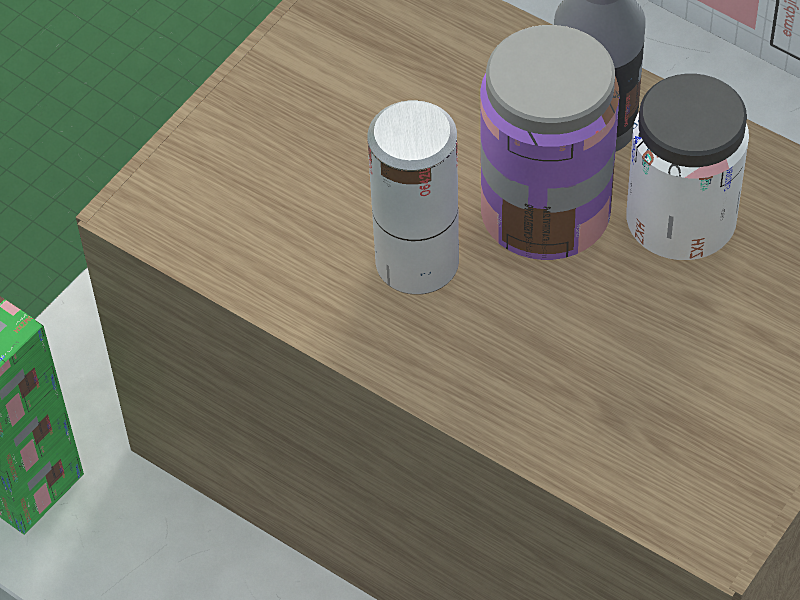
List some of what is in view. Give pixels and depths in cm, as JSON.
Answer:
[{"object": "jar", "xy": [548, 141], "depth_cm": 138.2}]

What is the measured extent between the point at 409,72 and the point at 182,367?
25.2 centimetres

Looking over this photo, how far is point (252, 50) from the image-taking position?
1592 mm

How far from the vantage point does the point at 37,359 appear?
1585mm

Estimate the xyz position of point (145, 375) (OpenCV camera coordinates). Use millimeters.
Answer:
(-177, 53, 1621)

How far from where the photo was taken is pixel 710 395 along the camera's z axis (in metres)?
1.419

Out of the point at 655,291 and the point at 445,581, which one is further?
the point at 445,581

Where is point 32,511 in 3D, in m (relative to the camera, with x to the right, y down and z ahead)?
(-0.267, 0.153, 1.690)

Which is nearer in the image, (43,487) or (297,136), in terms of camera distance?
(297,136)

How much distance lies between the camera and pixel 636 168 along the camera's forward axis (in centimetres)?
143.2

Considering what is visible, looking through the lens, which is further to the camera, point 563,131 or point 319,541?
point 319,541

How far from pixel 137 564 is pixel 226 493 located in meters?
0.082

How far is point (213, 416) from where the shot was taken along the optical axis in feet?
5.252

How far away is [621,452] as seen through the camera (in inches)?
55.04

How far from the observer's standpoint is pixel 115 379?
165.8cm

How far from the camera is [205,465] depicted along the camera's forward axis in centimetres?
167.2

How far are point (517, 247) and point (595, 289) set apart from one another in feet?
0.183

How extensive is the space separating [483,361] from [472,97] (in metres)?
0.213
